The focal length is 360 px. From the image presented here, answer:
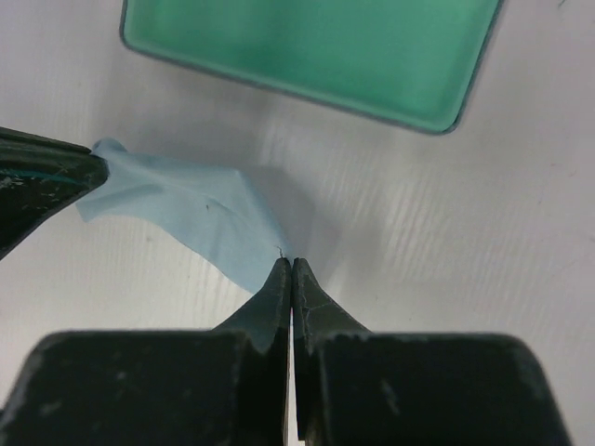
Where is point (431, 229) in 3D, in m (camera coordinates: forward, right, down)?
(0.178, 0.066, 0.002)

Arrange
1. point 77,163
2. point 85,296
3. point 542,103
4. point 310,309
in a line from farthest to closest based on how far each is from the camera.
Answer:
point 85,296 > point 542,103 > point 77,163 > point 310,309

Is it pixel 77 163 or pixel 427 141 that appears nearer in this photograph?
pixel 77 163

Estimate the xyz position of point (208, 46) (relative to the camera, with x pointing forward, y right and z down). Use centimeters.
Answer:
(17.7, -4.3, -8.7)

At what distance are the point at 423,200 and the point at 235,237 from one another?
0.095 meters

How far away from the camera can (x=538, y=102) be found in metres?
0.161

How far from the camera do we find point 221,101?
0.184 metres

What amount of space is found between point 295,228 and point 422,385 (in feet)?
0.522

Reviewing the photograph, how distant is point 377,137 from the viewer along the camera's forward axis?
17.5cm

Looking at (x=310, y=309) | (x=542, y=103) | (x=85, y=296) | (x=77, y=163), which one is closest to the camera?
(x=310, y=309)

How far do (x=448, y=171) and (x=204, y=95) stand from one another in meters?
0.127

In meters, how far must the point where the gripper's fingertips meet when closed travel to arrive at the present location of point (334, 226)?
0.045

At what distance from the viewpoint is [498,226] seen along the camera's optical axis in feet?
0.567

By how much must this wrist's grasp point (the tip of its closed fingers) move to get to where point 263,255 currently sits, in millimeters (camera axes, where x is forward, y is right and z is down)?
(34, -15, -1)

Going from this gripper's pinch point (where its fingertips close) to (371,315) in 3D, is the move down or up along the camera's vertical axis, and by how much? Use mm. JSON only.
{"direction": "down", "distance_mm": 31}

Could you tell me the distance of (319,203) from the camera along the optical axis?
0.607 feet

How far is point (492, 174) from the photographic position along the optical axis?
0.555 feet

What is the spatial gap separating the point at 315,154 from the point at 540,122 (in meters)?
0.103

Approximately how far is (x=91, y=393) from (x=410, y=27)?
0.179 metres

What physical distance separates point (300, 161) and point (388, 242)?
0.198 feet

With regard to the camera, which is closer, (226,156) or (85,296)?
(226,156)

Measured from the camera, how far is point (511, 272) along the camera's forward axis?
0.577ft

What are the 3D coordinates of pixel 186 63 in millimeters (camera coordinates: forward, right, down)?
(180, -55, -80)

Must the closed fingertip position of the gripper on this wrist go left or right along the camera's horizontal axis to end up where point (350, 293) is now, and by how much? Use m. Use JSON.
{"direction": "right", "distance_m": 0.030}

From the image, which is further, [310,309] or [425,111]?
[425,111]

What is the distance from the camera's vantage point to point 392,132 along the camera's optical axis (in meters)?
0.173

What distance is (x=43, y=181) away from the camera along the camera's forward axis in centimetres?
13.0
